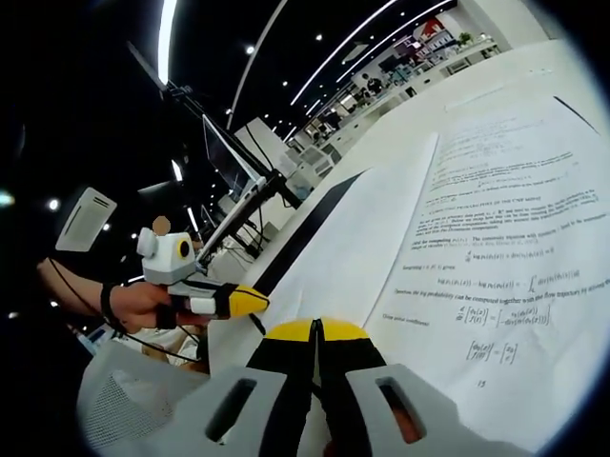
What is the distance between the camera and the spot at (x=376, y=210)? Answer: 8.1 in
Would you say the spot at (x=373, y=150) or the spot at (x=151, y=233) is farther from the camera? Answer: the spot at (x=373, y=150)
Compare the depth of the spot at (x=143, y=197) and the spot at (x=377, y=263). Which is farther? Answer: the spot at (x=143, y=197)
